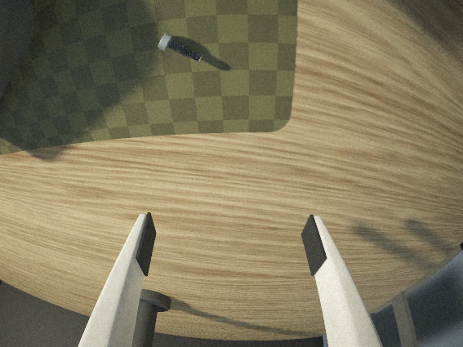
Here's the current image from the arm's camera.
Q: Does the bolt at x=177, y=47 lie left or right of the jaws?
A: left
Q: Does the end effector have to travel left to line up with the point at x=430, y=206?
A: nope
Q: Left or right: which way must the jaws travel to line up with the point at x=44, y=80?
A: left
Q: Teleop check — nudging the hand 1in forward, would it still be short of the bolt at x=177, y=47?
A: yep
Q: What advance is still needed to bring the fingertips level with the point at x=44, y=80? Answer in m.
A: 0.081m
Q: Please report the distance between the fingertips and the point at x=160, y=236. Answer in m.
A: 0.168m
